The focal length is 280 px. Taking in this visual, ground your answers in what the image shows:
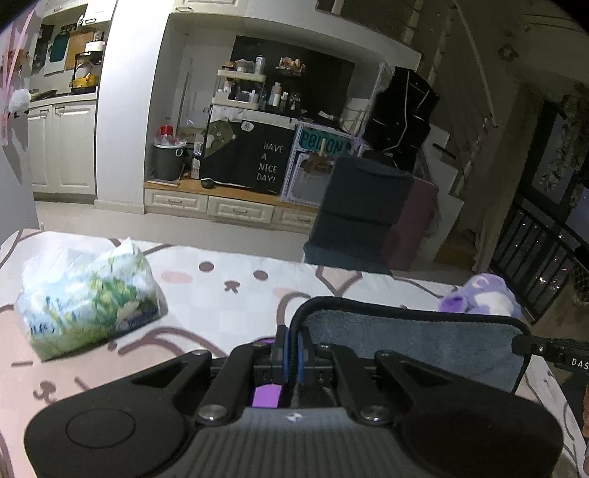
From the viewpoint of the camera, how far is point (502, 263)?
2396mm

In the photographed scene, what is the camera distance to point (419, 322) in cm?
19.7

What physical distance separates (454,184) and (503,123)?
114.0 centimetres

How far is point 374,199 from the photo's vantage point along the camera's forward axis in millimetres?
1114

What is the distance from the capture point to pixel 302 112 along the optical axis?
191.3cm

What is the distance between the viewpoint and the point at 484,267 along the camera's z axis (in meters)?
2.495

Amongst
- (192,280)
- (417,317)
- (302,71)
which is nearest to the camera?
(417,317)

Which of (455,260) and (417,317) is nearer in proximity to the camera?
(417,317)

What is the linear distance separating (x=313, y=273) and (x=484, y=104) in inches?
92.55

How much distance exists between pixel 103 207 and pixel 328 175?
5.828 ft

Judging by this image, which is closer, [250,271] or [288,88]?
[250,271]

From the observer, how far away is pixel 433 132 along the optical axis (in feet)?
5.566

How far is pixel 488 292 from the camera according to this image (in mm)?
458

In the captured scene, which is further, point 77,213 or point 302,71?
point 77,213

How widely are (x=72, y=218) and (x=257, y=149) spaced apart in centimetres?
152.7

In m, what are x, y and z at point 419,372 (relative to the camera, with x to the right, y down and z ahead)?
(0.043, 0.035, 0.081)

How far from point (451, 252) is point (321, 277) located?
2526 mm

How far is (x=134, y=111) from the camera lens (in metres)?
1.402

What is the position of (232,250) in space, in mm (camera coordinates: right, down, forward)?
(-401, -118, 1785)

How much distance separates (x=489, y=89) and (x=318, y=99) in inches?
59.28

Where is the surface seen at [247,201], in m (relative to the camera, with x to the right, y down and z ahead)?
(-0.330, -0.481, 1.935)

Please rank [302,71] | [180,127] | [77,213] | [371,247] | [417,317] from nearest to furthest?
1. [417,317]
2. [371,247]
3. [302,71]
4. [77,213]
5. [180,127]

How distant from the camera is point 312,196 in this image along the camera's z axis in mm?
1994
